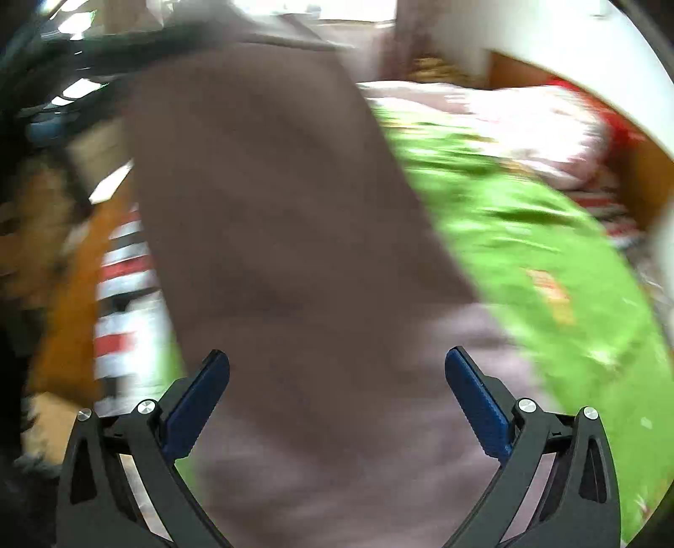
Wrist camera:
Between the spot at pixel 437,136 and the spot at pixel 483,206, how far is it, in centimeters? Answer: 13.8 centimeters
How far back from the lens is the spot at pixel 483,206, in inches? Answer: 9.0 inches
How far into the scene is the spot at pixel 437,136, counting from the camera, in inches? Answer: 11.7 inches
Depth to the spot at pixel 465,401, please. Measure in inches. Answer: 3.3 inches
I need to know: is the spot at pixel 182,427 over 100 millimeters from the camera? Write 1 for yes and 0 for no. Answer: 0
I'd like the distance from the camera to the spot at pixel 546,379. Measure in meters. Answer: 0.126 meters
